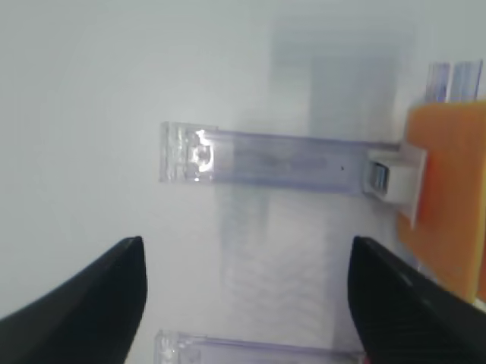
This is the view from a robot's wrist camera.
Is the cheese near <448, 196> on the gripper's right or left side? right
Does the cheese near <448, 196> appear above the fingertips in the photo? yes
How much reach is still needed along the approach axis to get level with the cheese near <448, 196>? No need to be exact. ~0.05 m
